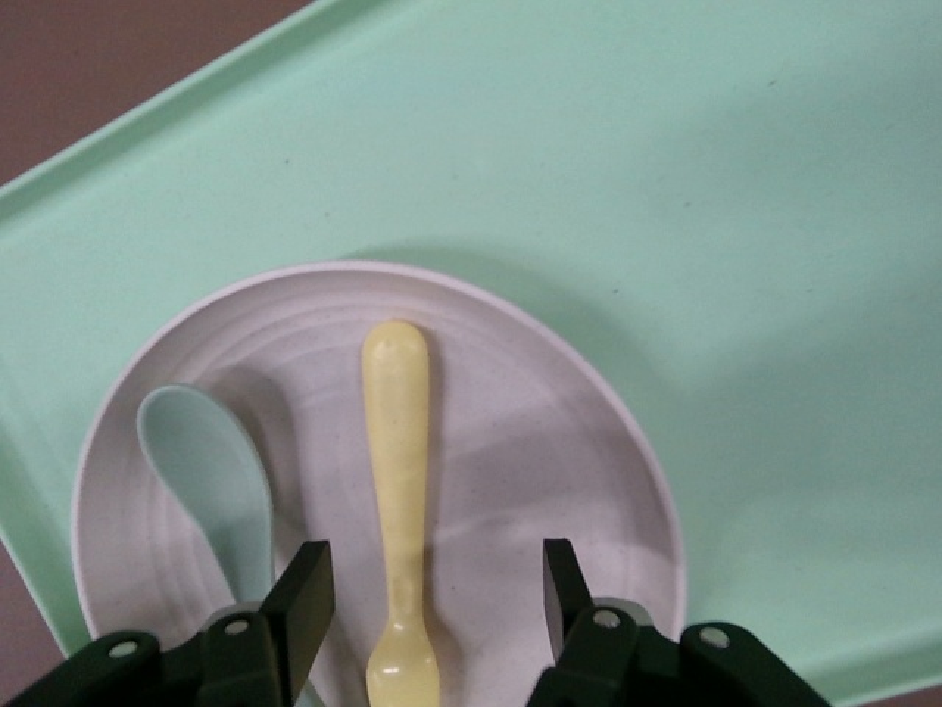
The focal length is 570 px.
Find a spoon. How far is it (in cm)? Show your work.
Location: (197, 445)
Edges: (160, 388), (273, 567)
Apparent size = sqrt((273 - 160)**2 + (567 - 388)**2) = 212 px
True size ~ 7.3 cm
Depth = focal length * true size / apparent size = 570 * 7.3 / 212 = 19.6 cm
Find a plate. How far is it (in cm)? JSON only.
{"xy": [540, 455], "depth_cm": 18.9}
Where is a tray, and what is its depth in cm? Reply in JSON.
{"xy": [695, 184], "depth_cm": 17.2}
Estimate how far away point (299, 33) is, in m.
0.18
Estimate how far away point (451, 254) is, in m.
0.18
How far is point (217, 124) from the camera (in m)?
0.19
